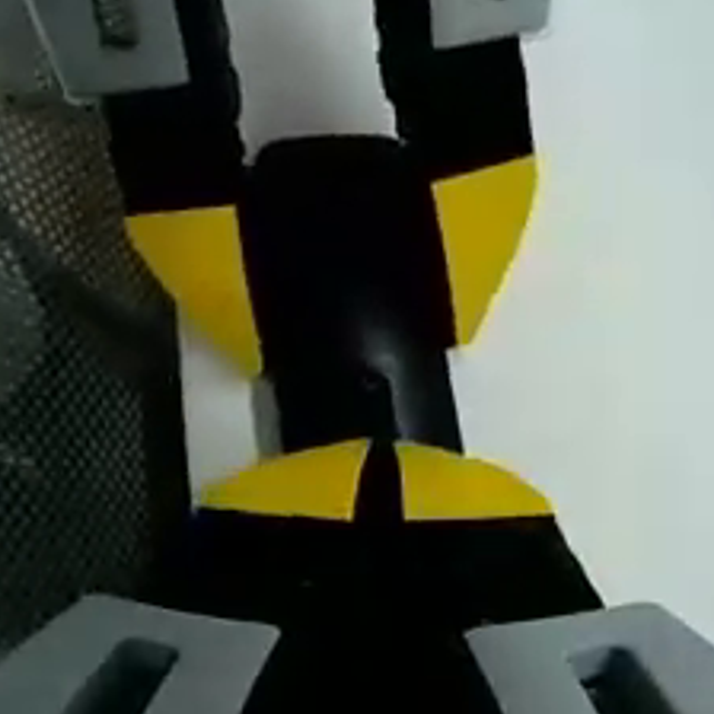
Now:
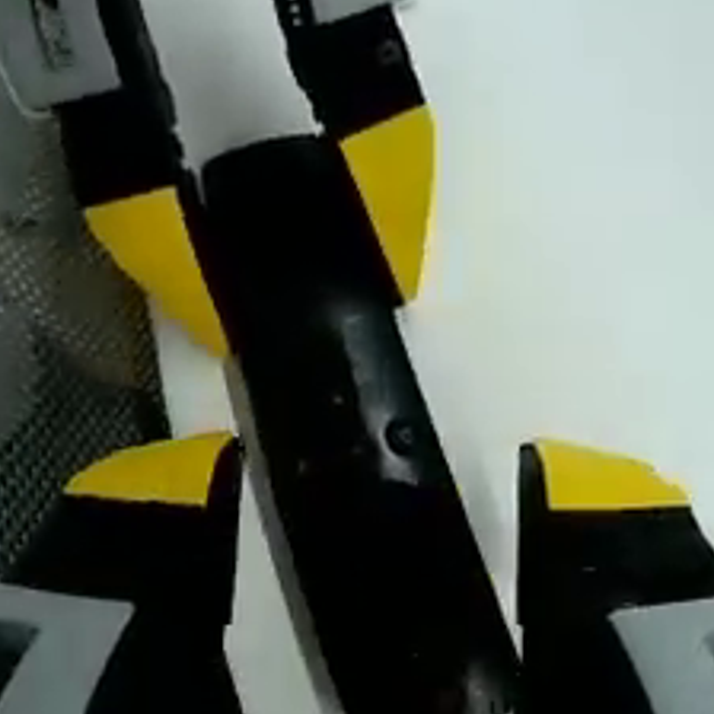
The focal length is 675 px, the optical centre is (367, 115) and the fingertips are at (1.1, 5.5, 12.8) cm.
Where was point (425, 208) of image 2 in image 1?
[507, 259]
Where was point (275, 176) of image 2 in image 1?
[337, 187]
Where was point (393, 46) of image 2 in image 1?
[516, 87]
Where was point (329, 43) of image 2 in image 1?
[441, 70]
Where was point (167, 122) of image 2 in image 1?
[231, 116]
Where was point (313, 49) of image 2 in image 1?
[421, 75]
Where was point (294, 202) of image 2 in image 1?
[355, 220]
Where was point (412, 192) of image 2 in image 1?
[498, 242]
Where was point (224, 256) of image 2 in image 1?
[268, 268]
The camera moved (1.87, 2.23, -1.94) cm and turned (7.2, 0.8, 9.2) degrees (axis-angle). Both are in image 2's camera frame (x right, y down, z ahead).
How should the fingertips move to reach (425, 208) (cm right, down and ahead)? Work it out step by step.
Match in image 1: (507, 259)
Lens distortion: small
Corrected for the turn = (507, 259) rotated by (-7.2, -0.8, -9.2) degrees = (531, 325)
Parallax in y = 325 - 208 = 117 px
Pixels from centre = 325 - 115 = 210 px
Depth = (focal length * move down - pixels from centre * move ahead) / parallax = (675 * 2.23 - 210 * (-1.94)) / 117 = (1505.25 - (-407.4)) / 117 = 1912.65 / 117 = 16.3 cm
Right of the camera = (x - centre x) * depth / focal length = (425 - 367) * 16.3 / 675 = 1.4 cm
Down from the camera = (y - centre y) * depth / focal length = (208 - 115) * 16.3 / 675 = 2.2 cm
Offset = (right, down, depth) - fingertips = (1.4, 2.2, 16.3) - (1.1, 5.5, 12.8) = (0.3, -3.3, 3.5) cm
If I closed now, would that point be between the fingertips? no
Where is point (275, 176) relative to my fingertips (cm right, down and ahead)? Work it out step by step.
Match in image 1: (337, 187)
Lens distortion: small
Corrected for the turn = (337, 187) rotated by (-7.2, -0.8, -9.2) degrees = (346, 279)
Parallax in y = 279 - 176 = 103 px
Pixels from centre = 279 - 115 = 164 px
Depth = (focal length * move down - pixels from centre * move ahead) / parallax = (675 * 2.23 - 164 * (-1.94)) / 103 = (1505.25 - (-318.16)) / 103 = 1823.41 / 103 = 17.7 cm
Right of the camera = (x - centre x) * depth / focal length = (275 - 367) * 17.7 / 675 = -2.4 cm
Down from the camera = (y - centre y) * depth / focal length = (176 - 115) * 17.7 / 675 = 1.6 cm
Offset = (right, down, depth) - fingertips = (-2.4, 1.6, 17.7) - (1.1, 5.5, 12.8) = (-3.5, -3.9, 4.9) cm
If I closed now, would that point be between the fingertips? no
